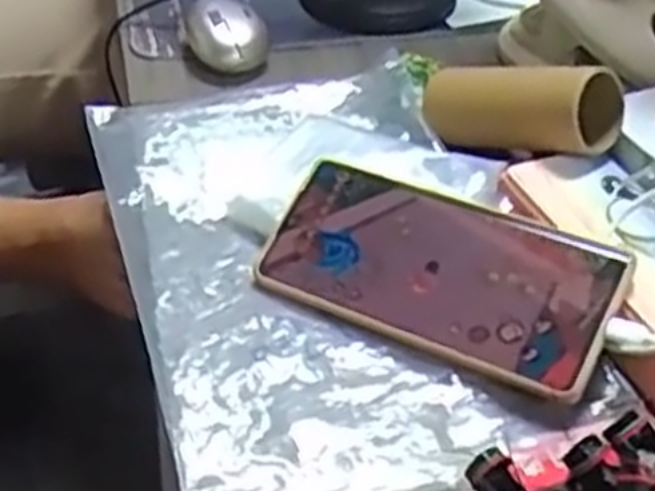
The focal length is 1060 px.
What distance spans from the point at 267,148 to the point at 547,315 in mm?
192

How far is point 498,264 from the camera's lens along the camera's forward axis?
19.14 inches

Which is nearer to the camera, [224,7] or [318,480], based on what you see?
[318,480]

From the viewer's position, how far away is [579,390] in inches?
17.93

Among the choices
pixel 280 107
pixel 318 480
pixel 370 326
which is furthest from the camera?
pixel 280 107

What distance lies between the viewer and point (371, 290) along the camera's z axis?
19.56 inches

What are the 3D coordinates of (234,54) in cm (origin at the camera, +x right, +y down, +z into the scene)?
(-5.9, -12.1, 66.5)

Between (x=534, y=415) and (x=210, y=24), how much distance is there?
33.6cm

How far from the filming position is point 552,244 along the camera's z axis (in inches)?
19.20

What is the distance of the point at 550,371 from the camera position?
0.456m

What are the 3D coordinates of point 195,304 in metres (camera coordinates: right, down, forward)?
(-0.064, 0.029, 0.509)

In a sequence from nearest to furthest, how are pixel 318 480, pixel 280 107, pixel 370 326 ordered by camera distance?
pixel 318 480
pixel 370 326
pixel 280 107

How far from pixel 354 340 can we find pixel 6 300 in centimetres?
113.3

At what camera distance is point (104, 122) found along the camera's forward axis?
0.614m

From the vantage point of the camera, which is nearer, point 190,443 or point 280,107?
point 190,443

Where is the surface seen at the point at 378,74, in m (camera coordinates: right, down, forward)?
(0.030, -0.104, 0.647)

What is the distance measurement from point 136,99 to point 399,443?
0.976ft

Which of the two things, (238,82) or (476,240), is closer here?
(476,240)

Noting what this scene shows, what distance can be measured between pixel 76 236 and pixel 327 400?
35.6 centimetres

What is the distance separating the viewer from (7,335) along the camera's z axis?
1.494 metres

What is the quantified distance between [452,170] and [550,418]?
0.461ft

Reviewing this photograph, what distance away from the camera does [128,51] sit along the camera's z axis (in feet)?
2.269

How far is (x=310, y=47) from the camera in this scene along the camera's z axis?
698 mm
